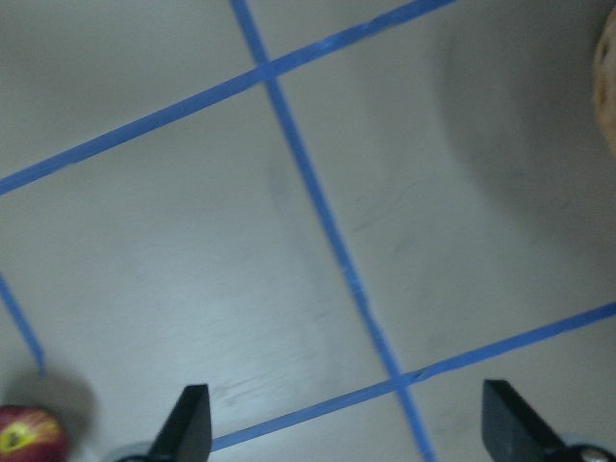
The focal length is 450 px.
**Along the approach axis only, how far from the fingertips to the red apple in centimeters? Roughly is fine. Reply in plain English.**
16 cm or so.

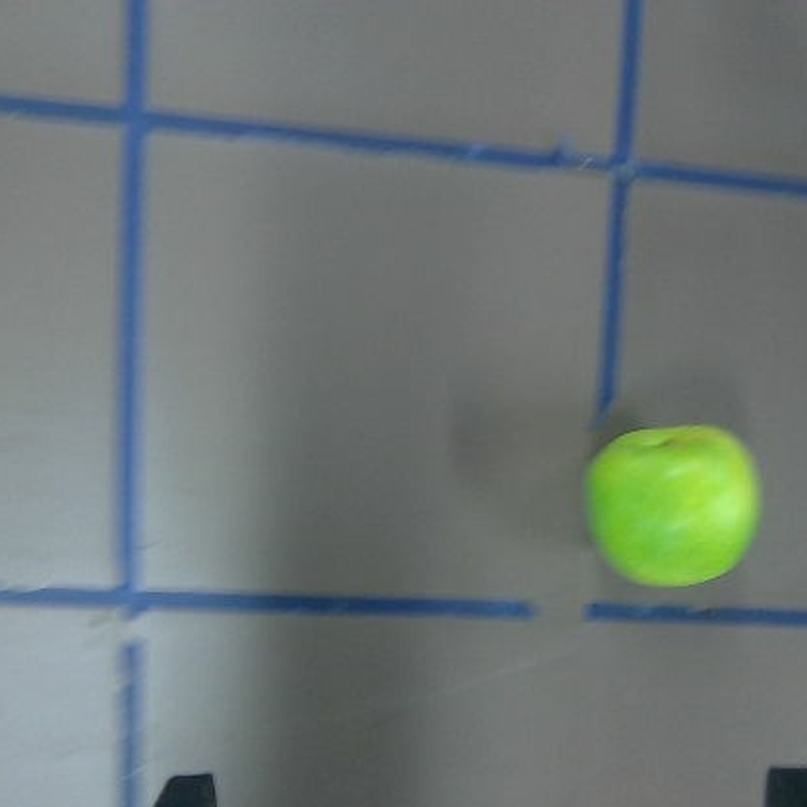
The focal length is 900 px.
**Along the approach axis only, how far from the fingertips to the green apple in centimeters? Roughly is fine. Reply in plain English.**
26 cm or so.

